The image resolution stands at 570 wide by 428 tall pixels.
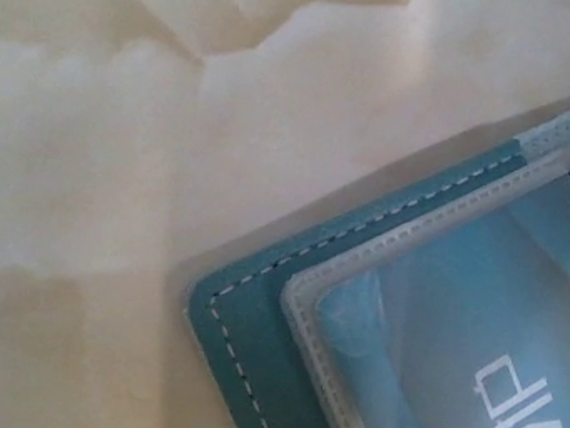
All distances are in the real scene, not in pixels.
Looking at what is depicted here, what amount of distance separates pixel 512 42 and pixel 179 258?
0.066 m

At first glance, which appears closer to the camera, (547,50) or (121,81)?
(121,81)

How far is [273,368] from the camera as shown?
0.304 feet

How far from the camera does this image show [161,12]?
0.091m

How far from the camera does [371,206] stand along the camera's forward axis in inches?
3.85

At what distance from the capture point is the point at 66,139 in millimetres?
87

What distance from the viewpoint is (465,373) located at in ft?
0.318

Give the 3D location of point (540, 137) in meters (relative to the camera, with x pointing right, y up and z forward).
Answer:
(0.043, 0.013, 0.108)

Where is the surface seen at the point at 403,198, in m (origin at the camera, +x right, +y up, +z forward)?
(0.018, 0.002, 0.099)

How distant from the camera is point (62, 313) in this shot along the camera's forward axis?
0.086 metres

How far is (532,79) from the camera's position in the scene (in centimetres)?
11.1

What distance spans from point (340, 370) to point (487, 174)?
39 mm

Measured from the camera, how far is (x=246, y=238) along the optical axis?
0.094 m

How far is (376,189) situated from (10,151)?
0.164 ft

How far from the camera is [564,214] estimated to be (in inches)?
4.09

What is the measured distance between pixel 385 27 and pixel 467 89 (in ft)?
0.056

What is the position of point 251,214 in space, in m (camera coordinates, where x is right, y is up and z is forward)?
(-0.004, 0.000, 0.094)

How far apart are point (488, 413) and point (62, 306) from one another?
0.063 m

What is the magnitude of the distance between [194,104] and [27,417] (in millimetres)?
45
